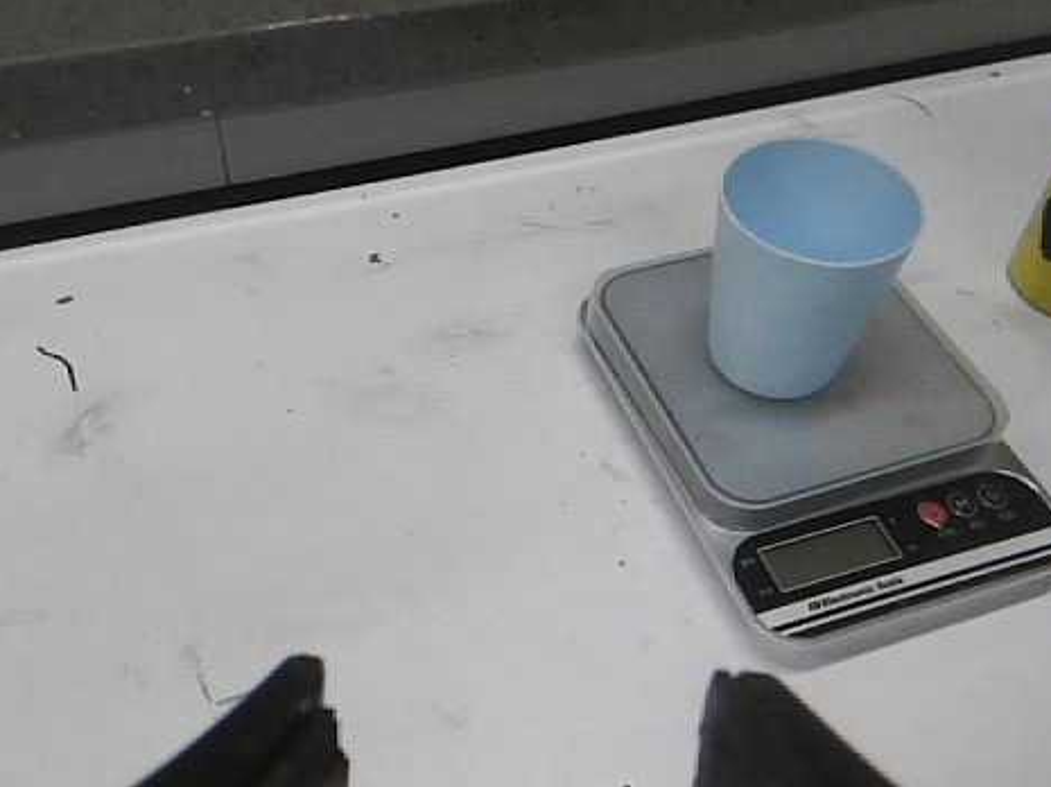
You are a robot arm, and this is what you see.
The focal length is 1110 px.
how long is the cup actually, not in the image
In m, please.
I'd guess 0.100 metres.
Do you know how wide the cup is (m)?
About 0.068 metres.
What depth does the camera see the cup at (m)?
About 0.445 metres from the camera.
